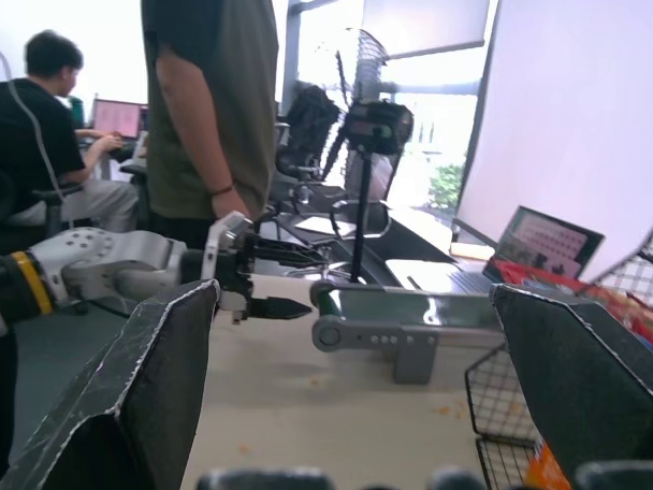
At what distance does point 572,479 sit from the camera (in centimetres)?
7.4

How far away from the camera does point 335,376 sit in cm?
48.4

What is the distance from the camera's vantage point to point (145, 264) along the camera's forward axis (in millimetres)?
387

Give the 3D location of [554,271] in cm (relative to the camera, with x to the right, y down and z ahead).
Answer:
(52.1, 6.0, 96.1)

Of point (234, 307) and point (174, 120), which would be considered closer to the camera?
point (234, 307)

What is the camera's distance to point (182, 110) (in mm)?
841

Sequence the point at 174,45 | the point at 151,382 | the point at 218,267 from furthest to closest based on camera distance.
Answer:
the point at 174,45 > the point at 218,267 > the point at 151,382

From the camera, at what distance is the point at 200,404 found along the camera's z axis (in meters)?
0.086

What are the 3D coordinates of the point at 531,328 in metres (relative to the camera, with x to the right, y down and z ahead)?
(0.043, 0.017, 0.088)

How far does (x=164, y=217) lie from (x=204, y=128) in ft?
0.716

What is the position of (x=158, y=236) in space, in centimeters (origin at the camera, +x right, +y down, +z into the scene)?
(-16.5, -0.8, 41.6)

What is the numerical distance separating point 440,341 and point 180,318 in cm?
41.8

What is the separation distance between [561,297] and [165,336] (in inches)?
2.94

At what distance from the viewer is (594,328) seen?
0.072m

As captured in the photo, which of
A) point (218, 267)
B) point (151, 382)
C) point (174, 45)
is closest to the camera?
point (151, 382)

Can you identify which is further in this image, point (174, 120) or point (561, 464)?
point (174, 120)

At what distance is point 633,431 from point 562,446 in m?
0.018

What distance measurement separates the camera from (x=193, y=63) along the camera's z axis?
0.835 meters

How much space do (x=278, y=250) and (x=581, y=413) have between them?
421 mm

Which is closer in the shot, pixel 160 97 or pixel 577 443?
pixel 577 443

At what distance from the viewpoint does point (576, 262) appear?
91.3 centimetres

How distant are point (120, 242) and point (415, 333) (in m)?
0.311

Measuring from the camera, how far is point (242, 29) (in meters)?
0.881
